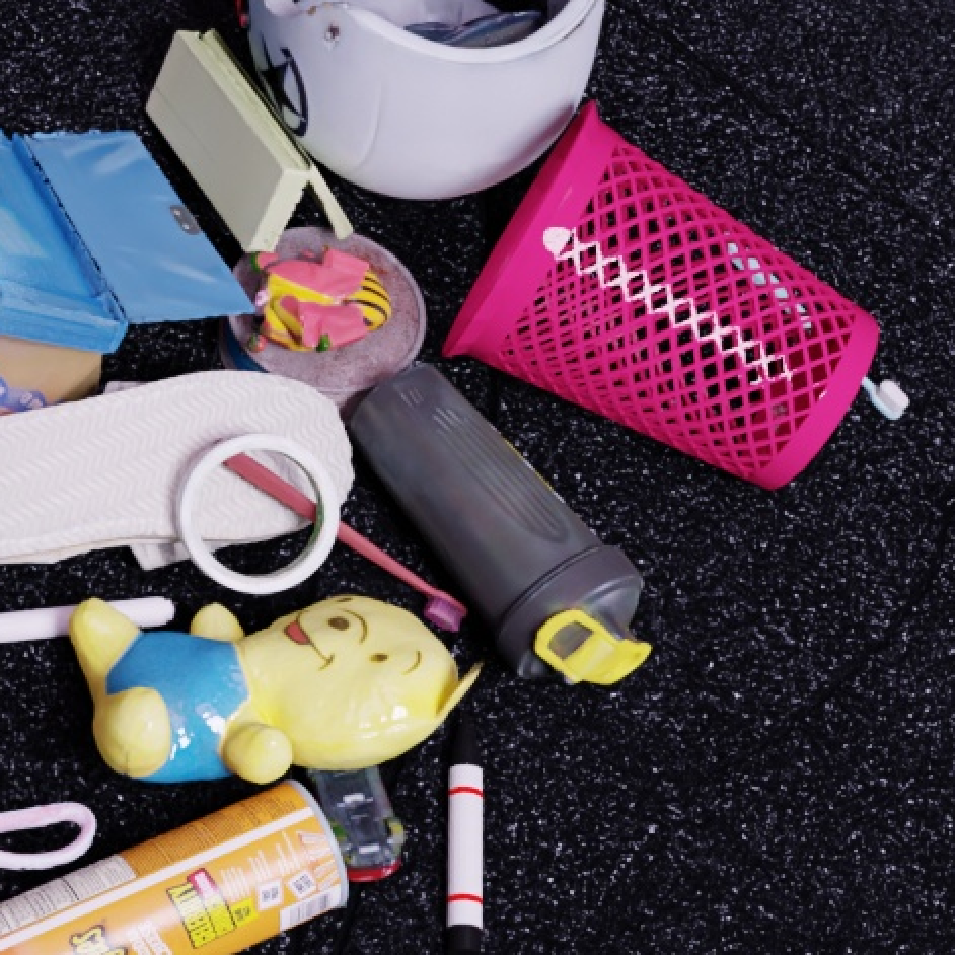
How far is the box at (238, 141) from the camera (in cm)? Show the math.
Edges: (193, 31), (338, 237)
Physical size parallel to the image plane ≈ 16.7 cm
Size in the image = √((338 - 193)² + (237 - 31)²) = 252 px
Focal length ≈ 1860 px
Depth = focal length · physical size / size in the image = 1860 · 16.7 / 252 = 123.3 cm
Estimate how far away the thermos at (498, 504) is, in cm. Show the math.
Edges: (399, 372), (615, 682)
Physical size parallel to the image plane ≈ 22.9 cm
Size in the image = √((615 - 399)² + (682 - 372)²) = 378 px
Depth = focal length · physical size / size in the image = 1860 · 22.9 / 378 = 112.7 cm
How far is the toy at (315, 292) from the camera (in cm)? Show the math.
Edges: (256, 303), (391, 303)
Physical size parallel to the image plane ≈ 8.4 cm
Size in the image = 391 - 256 = 135 px
Depth = focal length · physical size / size in the image = 1860 · 8.4 / 135 = 115.7 cm
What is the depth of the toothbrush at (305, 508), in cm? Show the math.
Edges: (236, 455), (461, 628)
Physical size parallel to the image plane ≈ 17.0 cm
Size in the image = √((461 - 236)² + (628 - 455)²) = 284 px
Depth = focal length · physical size / size in the image = 1860 · 17.0 / 284 = 111.3 cm
